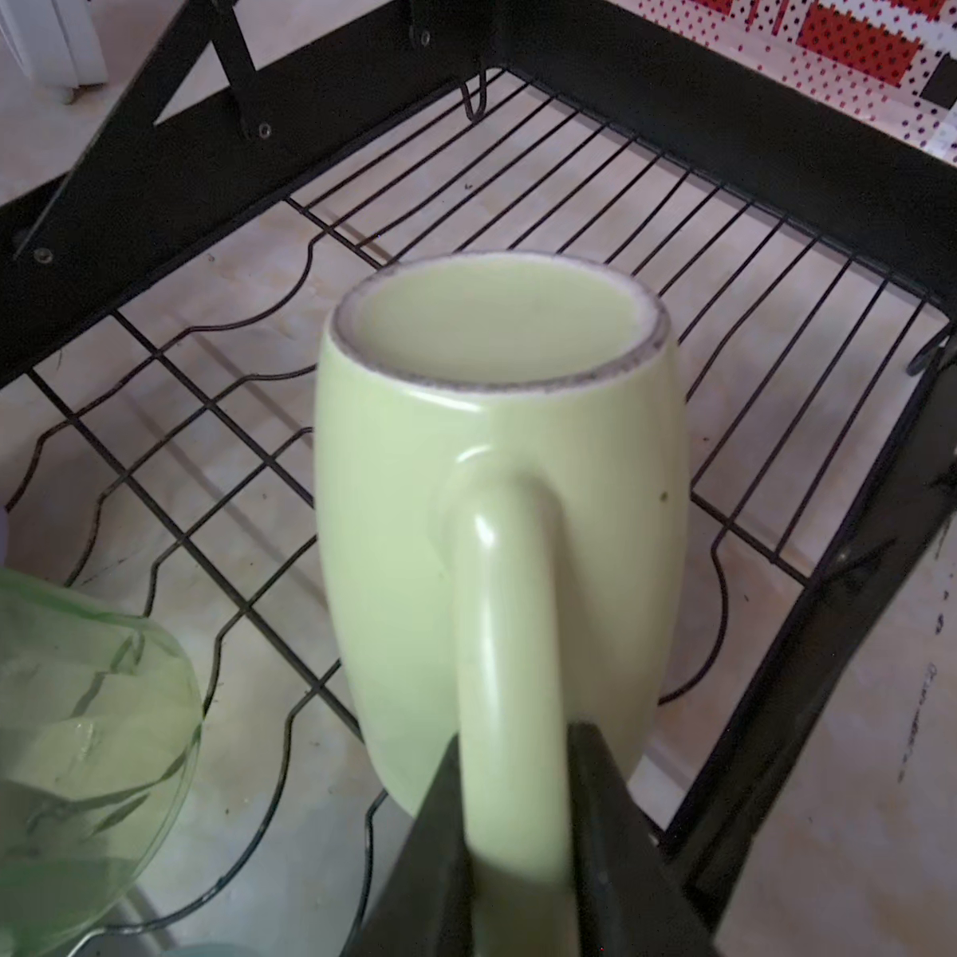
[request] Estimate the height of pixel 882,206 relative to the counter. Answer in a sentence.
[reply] Its height is 4.8 centimetres.
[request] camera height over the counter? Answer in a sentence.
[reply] The camera is at 19.8 centimetres.
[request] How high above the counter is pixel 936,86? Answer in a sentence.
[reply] It's 2.9 centimetres up.
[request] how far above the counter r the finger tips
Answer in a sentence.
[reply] The tips are 9.1 centimetres up.
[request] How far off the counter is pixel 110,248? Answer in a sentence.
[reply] Its height is 4.7 centimetres.
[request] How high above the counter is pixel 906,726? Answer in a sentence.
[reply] Its height is 0.0 centimetres.
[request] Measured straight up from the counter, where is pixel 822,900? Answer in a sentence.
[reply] Its height is 0.0 centimetres.
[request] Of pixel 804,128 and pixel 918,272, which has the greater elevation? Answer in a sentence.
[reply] Pixel 804,128 is higher.
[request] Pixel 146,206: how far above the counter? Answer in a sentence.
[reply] Its height is 5.3 centimetres.
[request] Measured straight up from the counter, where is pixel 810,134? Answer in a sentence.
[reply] It's 6.0 centimetres up.
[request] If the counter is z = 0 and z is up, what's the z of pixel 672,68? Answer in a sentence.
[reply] Its height is 6.0 centimetres.
